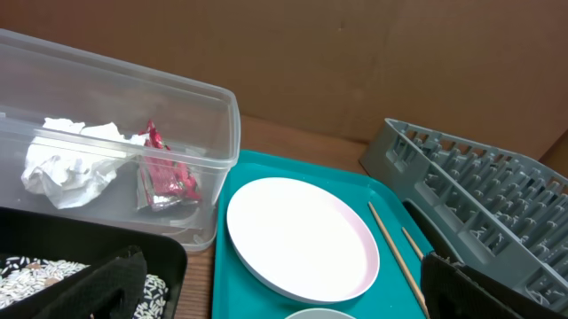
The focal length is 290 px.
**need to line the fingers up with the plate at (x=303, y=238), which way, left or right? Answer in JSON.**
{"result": "right"}

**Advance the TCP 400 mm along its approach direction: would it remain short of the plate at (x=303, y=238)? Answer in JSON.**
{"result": false}

